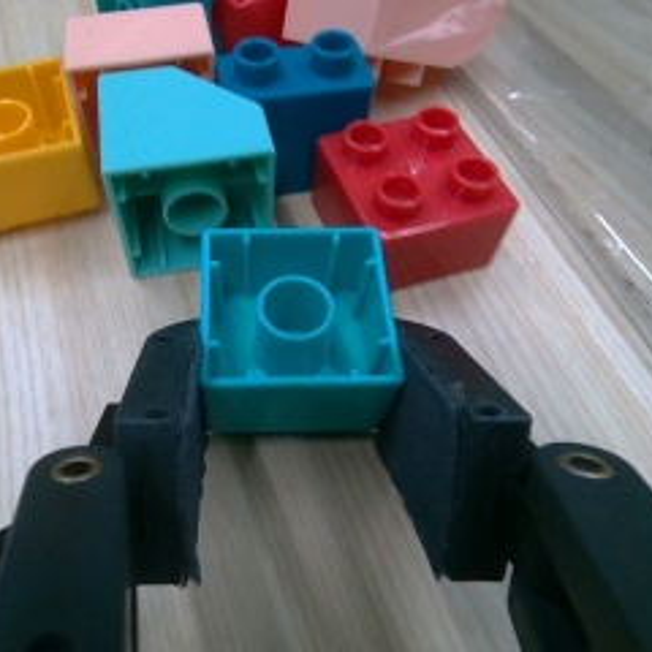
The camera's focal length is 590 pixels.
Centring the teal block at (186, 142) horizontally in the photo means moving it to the right.
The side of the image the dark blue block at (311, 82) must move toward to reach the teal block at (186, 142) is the left.
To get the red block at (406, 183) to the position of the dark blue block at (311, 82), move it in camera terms 1.8cm to the left, 2.3cm up and 0.7cm forward.
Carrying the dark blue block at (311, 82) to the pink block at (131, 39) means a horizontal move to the left in the frame.
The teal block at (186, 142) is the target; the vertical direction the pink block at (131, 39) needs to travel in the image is down.
